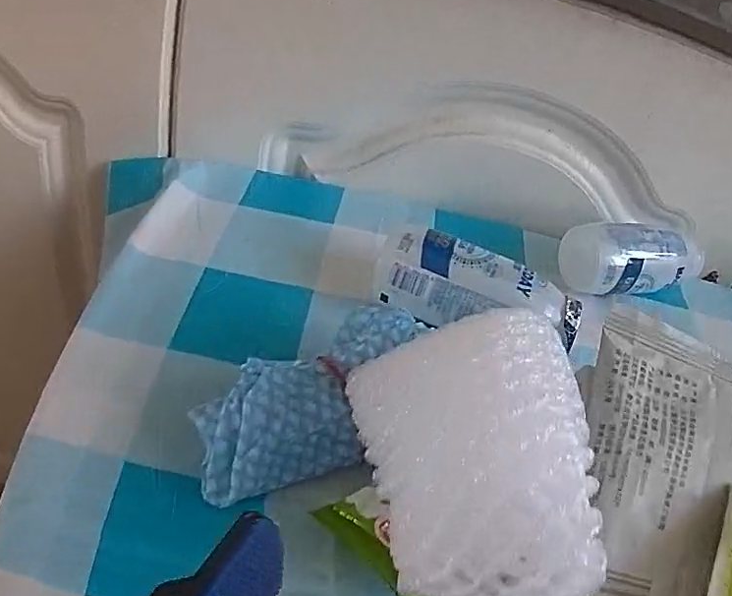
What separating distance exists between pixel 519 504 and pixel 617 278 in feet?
0.676

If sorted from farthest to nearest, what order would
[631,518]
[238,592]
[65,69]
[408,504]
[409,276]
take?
1. [65,69]
2. [409,276]
3. [631,518]
4. [408,504]
5. [238,592]

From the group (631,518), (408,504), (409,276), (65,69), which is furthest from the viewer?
(65,69)

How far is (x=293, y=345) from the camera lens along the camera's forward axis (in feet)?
0.877

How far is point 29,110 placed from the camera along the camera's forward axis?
34.4 cm

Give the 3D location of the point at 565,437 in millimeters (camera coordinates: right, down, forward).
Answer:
(54, 38, 155)

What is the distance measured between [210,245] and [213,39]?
0.383ft

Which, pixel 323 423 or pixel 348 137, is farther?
pixel 348 137

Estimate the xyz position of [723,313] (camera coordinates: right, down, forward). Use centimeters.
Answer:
(23.7, 0.8, 35.2)

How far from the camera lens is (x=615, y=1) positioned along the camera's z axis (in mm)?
274

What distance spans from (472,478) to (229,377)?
0.428ft

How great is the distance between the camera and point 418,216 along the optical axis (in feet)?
1.177

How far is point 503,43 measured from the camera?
0.302 meters

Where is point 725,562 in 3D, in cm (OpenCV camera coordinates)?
(11.5, 8.8, 15.8)

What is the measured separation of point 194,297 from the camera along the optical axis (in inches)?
10.97

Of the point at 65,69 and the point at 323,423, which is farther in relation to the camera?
the point at 65,69

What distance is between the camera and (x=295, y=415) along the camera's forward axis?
0.203 m

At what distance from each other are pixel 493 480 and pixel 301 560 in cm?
8.4

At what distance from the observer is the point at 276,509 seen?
20.7 cm

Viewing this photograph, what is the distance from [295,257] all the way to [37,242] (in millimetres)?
242

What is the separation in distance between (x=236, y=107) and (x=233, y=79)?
0.059 feet

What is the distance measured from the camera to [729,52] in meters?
0.280

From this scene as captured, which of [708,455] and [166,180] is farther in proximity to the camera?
[166,180]
